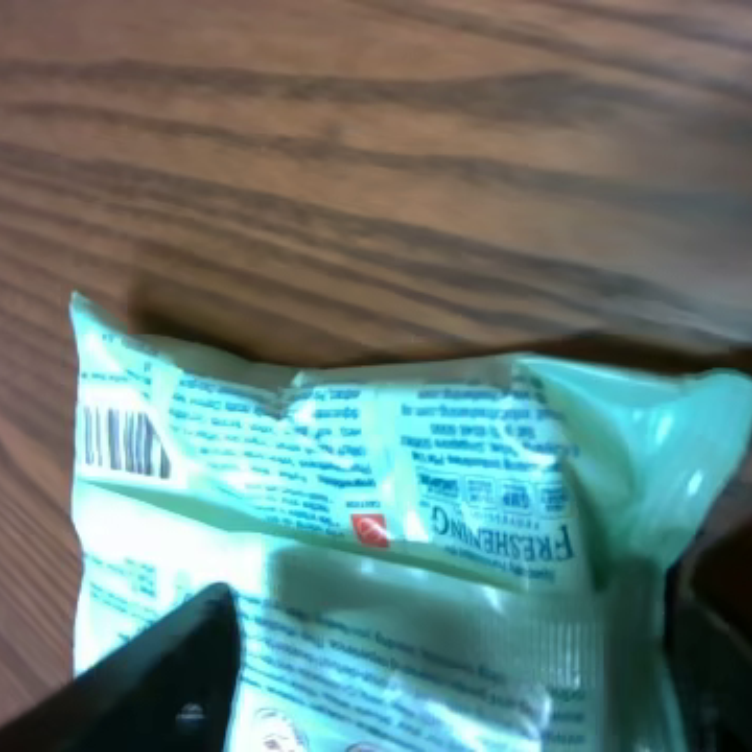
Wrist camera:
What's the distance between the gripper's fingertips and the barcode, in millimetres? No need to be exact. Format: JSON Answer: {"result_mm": 76}
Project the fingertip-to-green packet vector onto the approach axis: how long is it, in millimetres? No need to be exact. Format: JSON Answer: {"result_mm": 5}
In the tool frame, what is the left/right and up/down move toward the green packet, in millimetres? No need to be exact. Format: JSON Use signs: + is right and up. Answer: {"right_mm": -2, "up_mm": 15}
